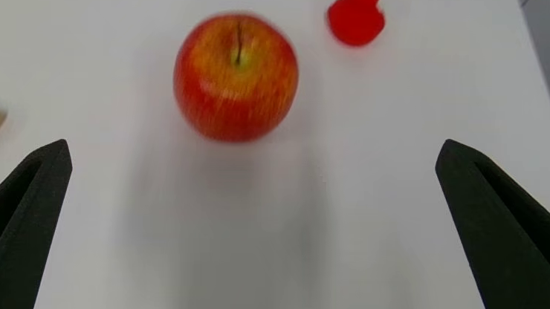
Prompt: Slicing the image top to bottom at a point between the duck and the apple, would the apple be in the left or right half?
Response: left

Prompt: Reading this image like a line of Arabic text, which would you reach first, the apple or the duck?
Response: the duck

